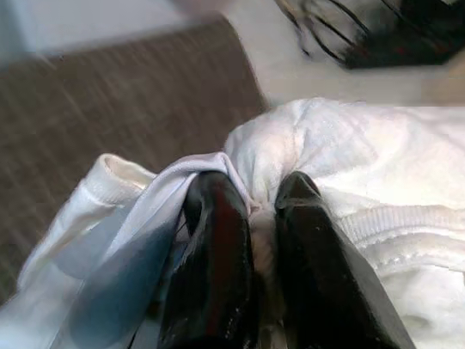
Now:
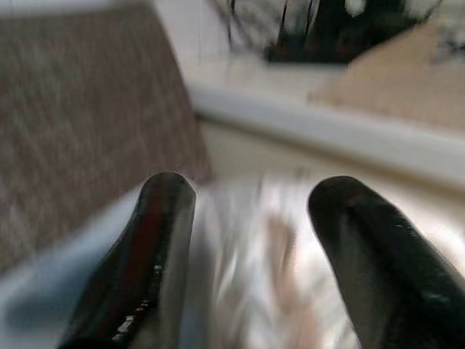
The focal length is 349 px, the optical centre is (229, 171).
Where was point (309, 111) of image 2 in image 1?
hidden
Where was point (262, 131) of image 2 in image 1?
hidden
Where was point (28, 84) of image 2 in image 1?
[113, 115]
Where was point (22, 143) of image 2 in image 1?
hidden
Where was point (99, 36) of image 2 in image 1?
[178, 59]
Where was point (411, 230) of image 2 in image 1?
on the gripper
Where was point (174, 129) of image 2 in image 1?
hidden
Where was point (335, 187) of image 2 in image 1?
on the gripper
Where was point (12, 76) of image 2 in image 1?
[98, 107]
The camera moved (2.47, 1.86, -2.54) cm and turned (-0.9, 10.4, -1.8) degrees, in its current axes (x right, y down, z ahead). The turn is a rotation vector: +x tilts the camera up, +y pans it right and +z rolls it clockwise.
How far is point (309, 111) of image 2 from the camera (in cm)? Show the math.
In image 1: hidden, so can't triangulate
Depth ≈ 39.1 cm
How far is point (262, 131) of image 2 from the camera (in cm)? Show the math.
In image 1: hidden, so can't triangulate
Depth ≈ 40.0 cm
